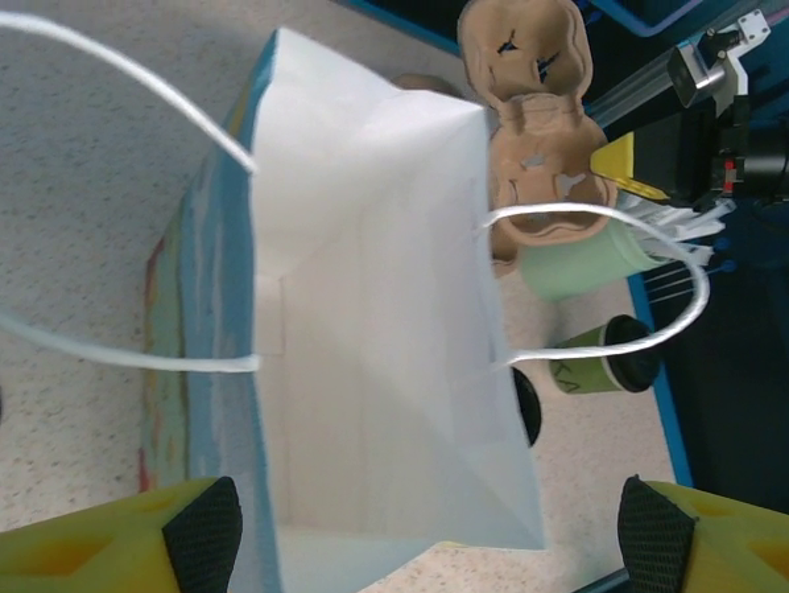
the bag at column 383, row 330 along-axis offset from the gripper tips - 205 millimetres
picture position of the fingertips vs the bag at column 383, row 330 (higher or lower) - lower
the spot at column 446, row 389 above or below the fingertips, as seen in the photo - above
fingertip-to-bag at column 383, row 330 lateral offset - left: 28 millimetres
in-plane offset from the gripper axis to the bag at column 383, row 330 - left: 28 millimetres / down: 76 millimetres
